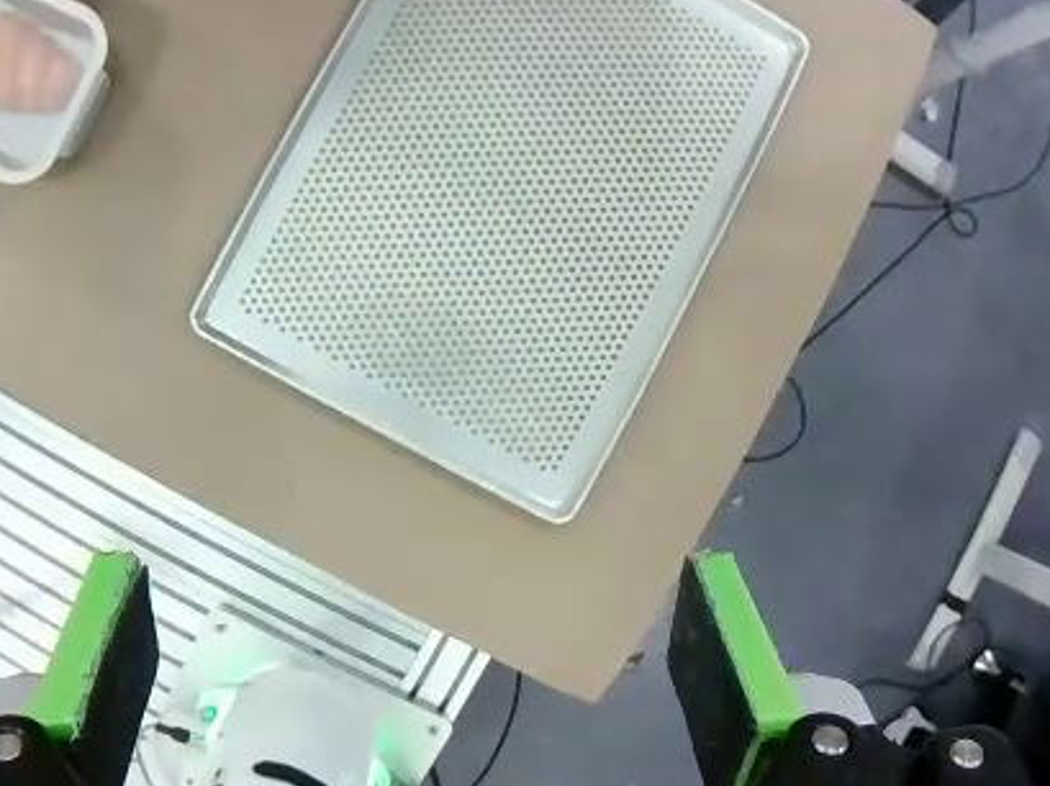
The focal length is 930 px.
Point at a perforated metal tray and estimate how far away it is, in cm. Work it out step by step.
Position in the image: (512, 181)
Edges: (315, 81), (697, 286)
Apparent size = √((697 − 315)² + (286 − 81)²) = 434 px
Physical size ≈ 30.8 cm
Depth = focal length × physical size ÷ apparent size = 930 × 30.8 ÷ 434 = 66.0 cm
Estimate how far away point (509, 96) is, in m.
0.649
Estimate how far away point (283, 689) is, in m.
0.751
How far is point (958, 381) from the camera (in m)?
1.516
